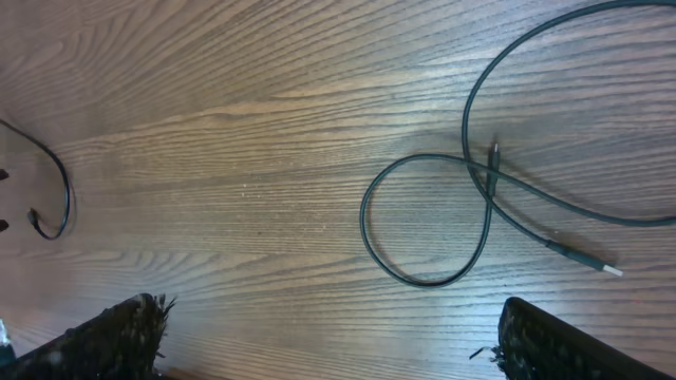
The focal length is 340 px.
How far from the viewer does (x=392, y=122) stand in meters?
0.288

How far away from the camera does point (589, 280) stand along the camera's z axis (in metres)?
0.258

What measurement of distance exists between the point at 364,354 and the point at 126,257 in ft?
1.170

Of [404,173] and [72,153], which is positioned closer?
[404,173]

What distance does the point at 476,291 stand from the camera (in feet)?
0.966

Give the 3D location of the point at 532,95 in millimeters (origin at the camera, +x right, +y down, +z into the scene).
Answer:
(141, -66, 243)

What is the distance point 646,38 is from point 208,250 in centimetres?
43.4

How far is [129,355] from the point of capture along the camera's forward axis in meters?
0.080

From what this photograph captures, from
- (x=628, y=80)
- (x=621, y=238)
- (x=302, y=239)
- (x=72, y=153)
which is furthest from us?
(x=72, y=153)

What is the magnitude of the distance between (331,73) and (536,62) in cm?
15.7

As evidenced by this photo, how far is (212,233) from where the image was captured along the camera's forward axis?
1.318 ft

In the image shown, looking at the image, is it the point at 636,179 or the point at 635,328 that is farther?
the point at 635,328

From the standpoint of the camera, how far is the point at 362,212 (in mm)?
314

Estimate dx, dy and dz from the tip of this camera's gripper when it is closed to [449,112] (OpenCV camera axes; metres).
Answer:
(0.090, -0.094, 0.173)

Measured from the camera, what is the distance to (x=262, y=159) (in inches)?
13.72

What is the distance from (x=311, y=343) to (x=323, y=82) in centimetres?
28.1

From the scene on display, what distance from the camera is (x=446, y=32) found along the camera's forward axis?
25.5 centimetres

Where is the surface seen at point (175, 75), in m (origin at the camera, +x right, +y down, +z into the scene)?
(-0.171, -0.121, 0.366)

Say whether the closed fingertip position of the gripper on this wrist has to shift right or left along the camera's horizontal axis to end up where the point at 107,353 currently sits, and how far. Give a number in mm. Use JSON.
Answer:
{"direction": "left", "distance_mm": 48}

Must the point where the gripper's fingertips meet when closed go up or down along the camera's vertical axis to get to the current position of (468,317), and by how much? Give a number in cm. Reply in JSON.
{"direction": "down", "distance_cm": 8.0}

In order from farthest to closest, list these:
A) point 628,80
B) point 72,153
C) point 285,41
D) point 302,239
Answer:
1. point 72,153
2. point 302,239
3. point 285,41
4. point 628,80

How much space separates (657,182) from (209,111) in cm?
38.0

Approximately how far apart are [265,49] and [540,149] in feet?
0.808

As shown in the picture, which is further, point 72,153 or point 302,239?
point 72,153

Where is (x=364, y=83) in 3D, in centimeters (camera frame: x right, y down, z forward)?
(2.5, -8.8, 28.8)

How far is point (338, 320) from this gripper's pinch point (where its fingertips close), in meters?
0.286

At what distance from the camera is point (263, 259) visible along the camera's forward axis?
14.99 inches
